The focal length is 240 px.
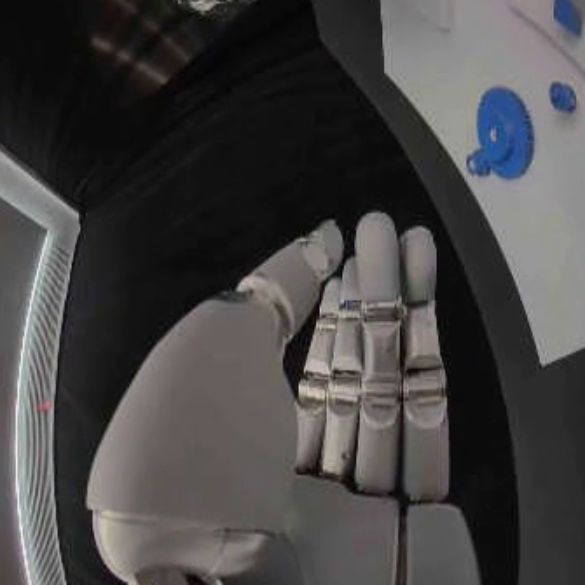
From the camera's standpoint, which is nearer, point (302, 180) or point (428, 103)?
point (428, 103)

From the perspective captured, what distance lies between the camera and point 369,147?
0.749 meters

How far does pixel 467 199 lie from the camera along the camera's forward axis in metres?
0.237

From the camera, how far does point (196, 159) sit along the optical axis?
100.2 cm

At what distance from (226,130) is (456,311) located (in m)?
1.047

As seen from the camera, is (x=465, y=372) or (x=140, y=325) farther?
(x=140, y=325)

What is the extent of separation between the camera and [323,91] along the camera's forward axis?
879 millimetres

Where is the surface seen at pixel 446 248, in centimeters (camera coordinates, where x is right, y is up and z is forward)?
(38.4, 9.8, 53.4)

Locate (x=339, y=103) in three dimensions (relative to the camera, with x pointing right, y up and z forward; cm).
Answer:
(19.0, 59.5, 83.9)

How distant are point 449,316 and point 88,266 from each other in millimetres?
1772

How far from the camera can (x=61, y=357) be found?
1.061 meters

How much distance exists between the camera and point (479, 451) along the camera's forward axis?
0.375 meters

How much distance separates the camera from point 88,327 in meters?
1.013

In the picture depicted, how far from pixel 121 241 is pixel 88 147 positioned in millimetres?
652

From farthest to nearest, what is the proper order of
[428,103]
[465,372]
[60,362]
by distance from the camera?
1. [60,362]
2. [465,372]
3. [428,103]

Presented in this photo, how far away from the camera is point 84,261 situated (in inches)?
47.06

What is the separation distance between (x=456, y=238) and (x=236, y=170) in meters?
0.825

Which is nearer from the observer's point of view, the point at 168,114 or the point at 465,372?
the point at 465,372

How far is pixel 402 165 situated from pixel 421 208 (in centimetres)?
16.0

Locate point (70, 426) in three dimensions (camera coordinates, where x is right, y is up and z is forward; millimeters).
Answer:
(-1266, -569, 890)

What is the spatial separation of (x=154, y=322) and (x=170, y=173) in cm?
61.1

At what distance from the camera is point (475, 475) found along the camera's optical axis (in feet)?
1.168

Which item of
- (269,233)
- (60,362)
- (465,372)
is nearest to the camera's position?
(465,372)
